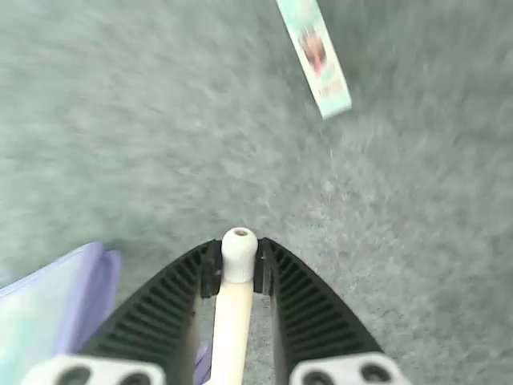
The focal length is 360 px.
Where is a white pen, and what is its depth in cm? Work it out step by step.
Position in the image: (230, 321)
Endpoints: (215, 305), (251, 308)
Size in pixels = sqrt((251 - 215)^2 + (308 - 305)^2) = 36 px
True size ≈ 1.3 cm
Depth = focal length * true size / size in pixels = 360 * 1.3 / 36 = 13.0 cm
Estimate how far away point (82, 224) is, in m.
0.25
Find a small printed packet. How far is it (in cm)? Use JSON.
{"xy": [314, 52], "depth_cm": 18.7}
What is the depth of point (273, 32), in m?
0.19
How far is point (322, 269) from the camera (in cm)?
22.8
